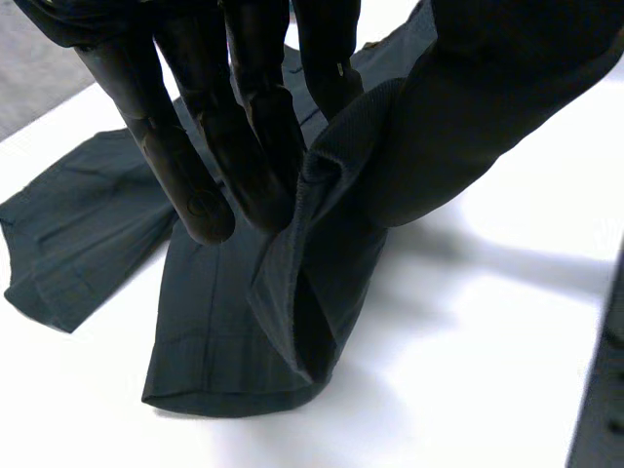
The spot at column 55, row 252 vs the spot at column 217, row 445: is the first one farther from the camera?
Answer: Yes
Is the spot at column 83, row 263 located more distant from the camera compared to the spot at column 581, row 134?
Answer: Yes
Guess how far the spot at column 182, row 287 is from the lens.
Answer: 314 millimeters
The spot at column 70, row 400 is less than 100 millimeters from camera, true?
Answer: No
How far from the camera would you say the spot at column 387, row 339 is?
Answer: 237 millimeters
